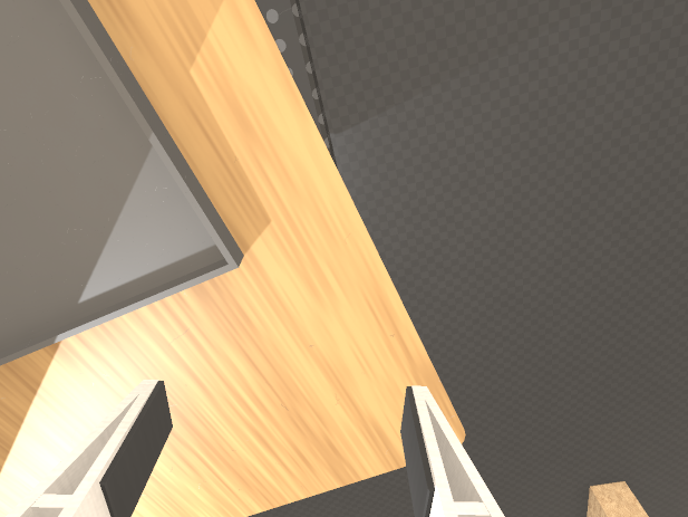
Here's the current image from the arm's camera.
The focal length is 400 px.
The z-distance from the camera to the point at column 163, row 468 is 10.9 inches.
The point at column 25, row 127 and the point at column 163, row 468 sit about 8.9 inches from each other.
In camera coordinates, the point at column 594, row 241 has a depth of 40.4 inches.
The distance of the point at column 15, row 163 from the point at column 259, row 458 is about 8.7 inches.
Of the point at column 501, row 226 and the point at column 259, row 458, the one sitting further away is the point at column 501, row 226.
distance from the point at column 617, row 11 to the point at column 501, row 226 is roughly 18.7 inches
In the depth comparison of the point at column 617, row 11 and the point at column 15, row 163, the closer one is the point at column 15, row 163.
The point at column 25, row 127 sits 6.7 inches from the camera.
